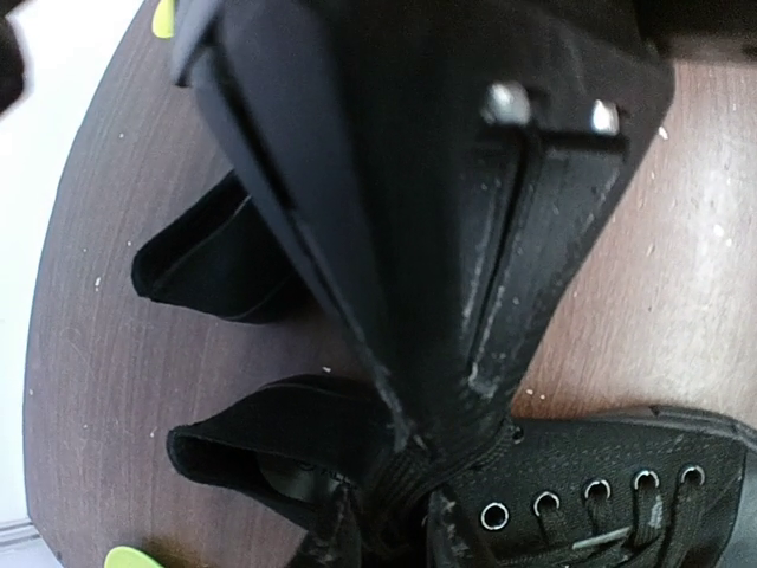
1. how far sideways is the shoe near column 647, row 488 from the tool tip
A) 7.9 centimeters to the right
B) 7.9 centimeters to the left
A
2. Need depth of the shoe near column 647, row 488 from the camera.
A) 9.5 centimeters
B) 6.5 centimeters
A
